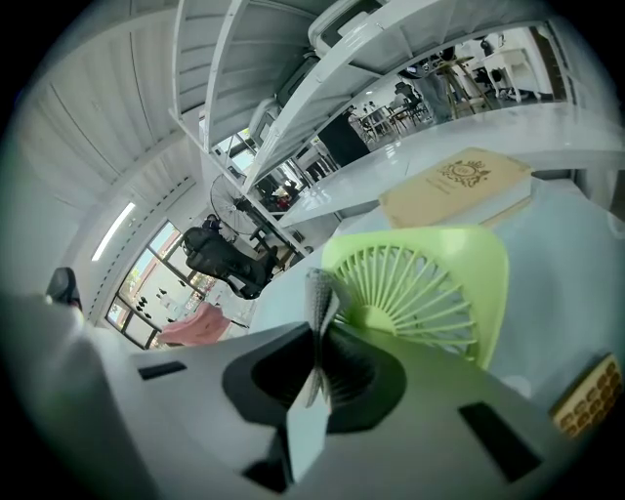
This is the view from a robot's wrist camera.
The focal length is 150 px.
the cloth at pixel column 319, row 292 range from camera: 0.10 meters
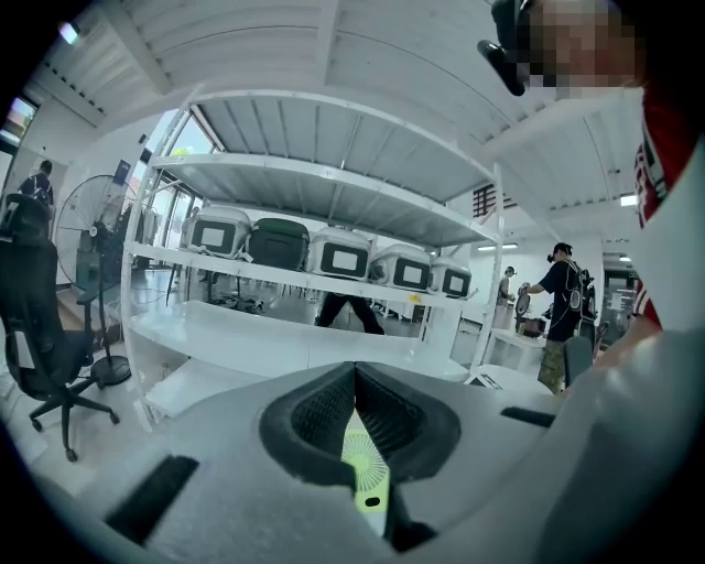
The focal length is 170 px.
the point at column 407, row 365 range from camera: 0.84 meters
